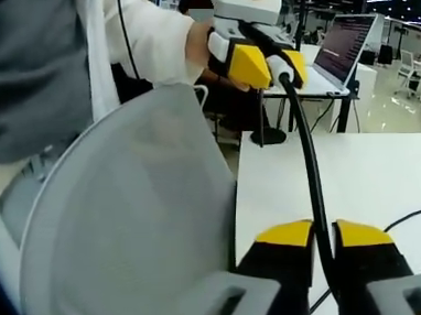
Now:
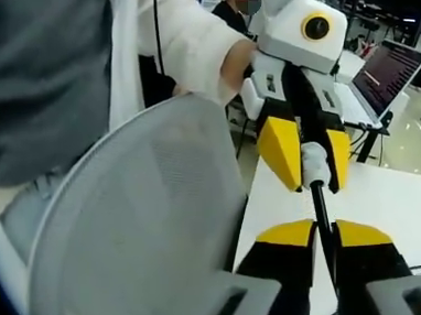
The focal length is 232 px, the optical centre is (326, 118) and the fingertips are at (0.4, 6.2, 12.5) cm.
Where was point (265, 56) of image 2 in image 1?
[221, 19]
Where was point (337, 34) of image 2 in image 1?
out of view
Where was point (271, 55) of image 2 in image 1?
[226, 17]
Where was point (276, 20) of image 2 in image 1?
out of view
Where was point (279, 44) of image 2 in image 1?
[231, 7]
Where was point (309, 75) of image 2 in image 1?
[259, 27]
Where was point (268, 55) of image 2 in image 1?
[224, 18]
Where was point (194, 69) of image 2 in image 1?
[161, 59]
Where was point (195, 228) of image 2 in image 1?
[186, 212]
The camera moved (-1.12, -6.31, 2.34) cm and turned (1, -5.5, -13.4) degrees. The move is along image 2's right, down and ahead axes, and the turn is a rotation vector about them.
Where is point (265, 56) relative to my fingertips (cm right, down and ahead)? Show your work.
In image 1: (221, 19)
Lens distortion: too large to triangulate
Depth ≈ 19.9 cm
Right of the camera ≈ -5.6 cm
Down from the camera ≈ -5.5 cm
Offset = (right, down, depth) - fingertips = (-5.6, -5.5, 19.9) - (0.4, 6.2, 12.5) = (-6.0, -11.7, 7.4) cm
Is that point where the fingertips would close? no
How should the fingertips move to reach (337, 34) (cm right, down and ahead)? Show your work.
In image 1: out of view, so can't triangulate
Depth ≈ 20.0 cm
Right of the camera ≈ 1.0 cm
Down from the camera ≈ -7.5 cm
Offset = (right, down, depth) - fingertips = (1.0, -7.5, 20.0) - (0.4, 6.2, 12.5) = (0.6, -13.7, 7.5) cm
Is that point where the fingertips would close? no
